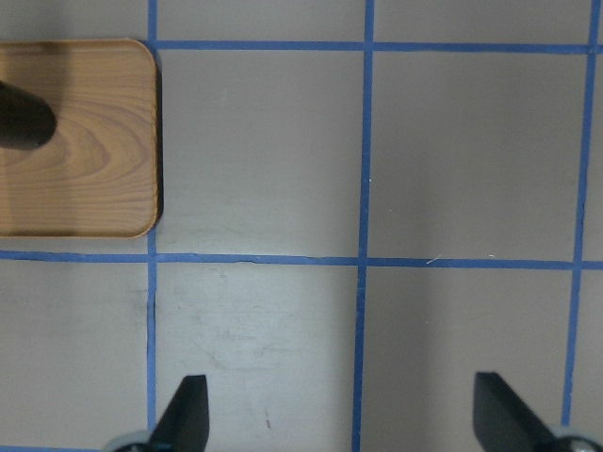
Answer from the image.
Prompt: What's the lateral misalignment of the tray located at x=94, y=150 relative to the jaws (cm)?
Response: From here, 24.9 centimetres to the left.

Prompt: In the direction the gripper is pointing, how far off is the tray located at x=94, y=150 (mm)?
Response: The tray located at x=94, y=150 is 344 millimetres ahead.

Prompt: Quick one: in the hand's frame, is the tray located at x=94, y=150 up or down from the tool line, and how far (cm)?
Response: The gripper should go 10.9 centimetres up.

